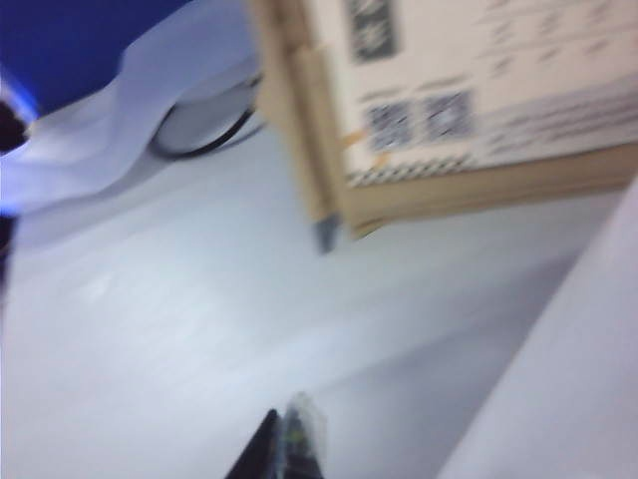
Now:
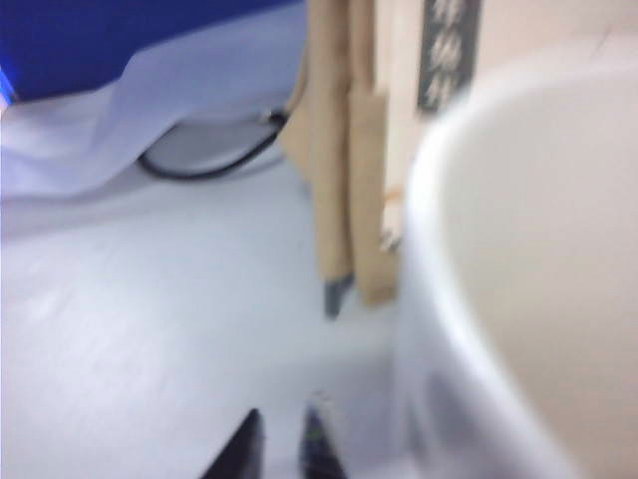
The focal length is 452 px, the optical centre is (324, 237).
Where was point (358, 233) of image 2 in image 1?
[334, 176]
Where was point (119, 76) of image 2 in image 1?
[119, 72]
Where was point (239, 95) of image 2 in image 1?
[219, 68]
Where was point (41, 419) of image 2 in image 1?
[114, 374]
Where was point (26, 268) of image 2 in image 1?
[78, 259]
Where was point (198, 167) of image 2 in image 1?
[201, 142]
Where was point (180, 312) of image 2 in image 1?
[206, 272]
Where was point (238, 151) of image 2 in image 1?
[233, 119]
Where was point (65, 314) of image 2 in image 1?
[116, 291]
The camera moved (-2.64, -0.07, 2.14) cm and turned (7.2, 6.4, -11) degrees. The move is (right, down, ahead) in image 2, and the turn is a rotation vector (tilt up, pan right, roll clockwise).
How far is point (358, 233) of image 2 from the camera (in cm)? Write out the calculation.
Same point in image 1: (334, 176)
Lens distortion: small
With the camera's turn undone = (334, 176) rotated by (-7.2, -6.4, 11) degrees = (290, 231)
Shift in x = 290 - 358 = -68 px
Pixels from centre = 290 - 324 = -34 px
Depth = (focal length * move right - pixels from centre * move ahead) / shift = (452 * (-2.64) - (-34) * 2.14) / (-68) = (-1193.28 - (-72.76)) / (-68) = -1120.52 / (-68) = 16.5 cm
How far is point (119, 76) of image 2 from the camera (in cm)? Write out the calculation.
Same point in image 1: (119, 72)
Lens distortion: small
With the camera's turn undone = (119, 72) rotated by (-7.2, -6.4, 11) degrees = (97, 86)
Shift in x = 97 - 119 = -22 px
Pixels from centre = 97 - 324 = -227 px
Depth = (focal length * move right - pixels from centre * move ahead) / shift = (452 * (-2.64) - (-227) * 2.14) / (-22) = (-1193.28 - (-485.78)) / (-22) = -707.5 / (-22) = 32.2 cm
